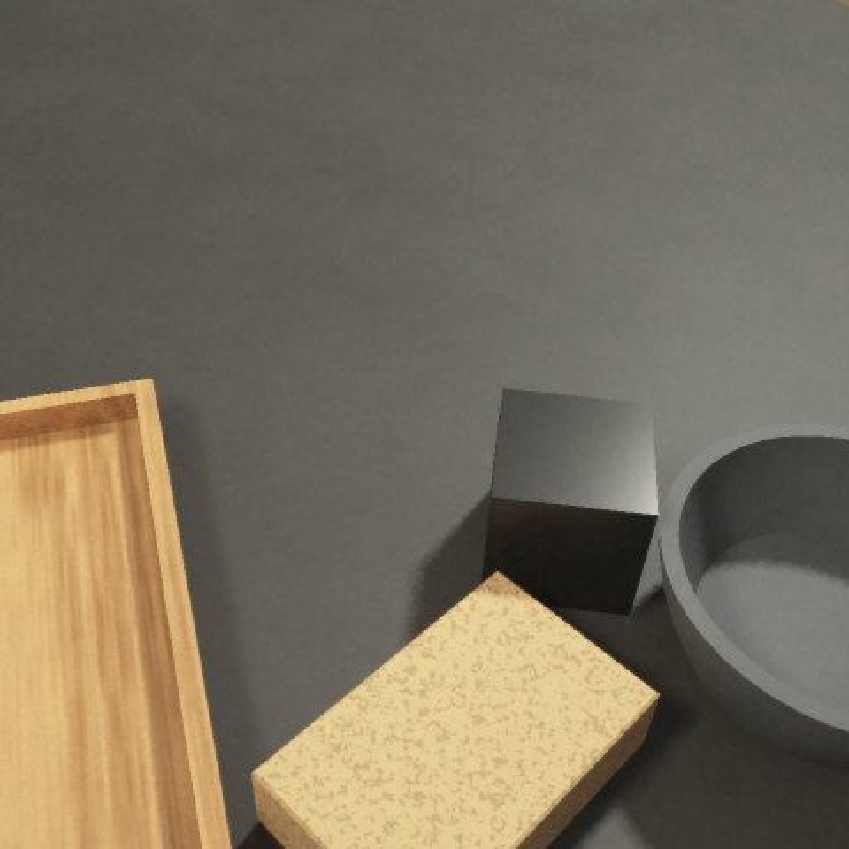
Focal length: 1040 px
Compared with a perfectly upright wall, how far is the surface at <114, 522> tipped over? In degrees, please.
90

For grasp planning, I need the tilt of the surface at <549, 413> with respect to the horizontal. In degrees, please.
0

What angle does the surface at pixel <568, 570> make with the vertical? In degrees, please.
0

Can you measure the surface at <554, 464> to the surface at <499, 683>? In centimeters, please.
5.9

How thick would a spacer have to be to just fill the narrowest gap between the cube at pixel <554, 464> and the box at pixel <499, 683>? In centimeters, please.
0.7

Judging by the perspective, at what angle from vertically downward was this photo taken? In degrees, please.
47

